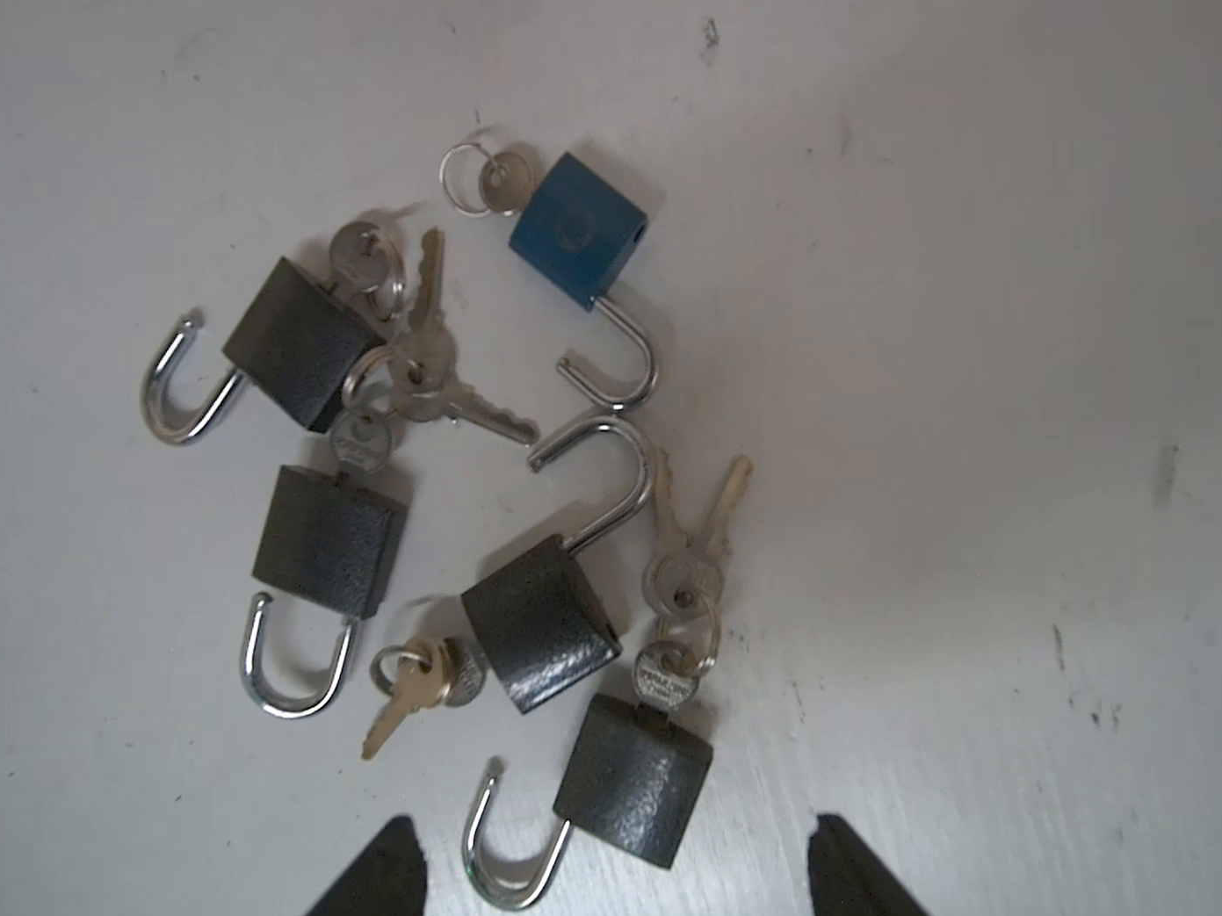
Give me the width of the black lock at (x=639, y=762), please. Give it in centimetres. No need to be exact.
3 cm, roughly.

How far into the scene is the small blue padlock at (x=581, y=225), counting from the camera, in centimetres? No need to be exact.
Approximately 14 cm.

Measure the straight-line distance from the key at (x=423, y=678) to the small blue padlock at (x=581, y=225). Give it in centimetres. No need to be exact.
They're about 11 cm apart.

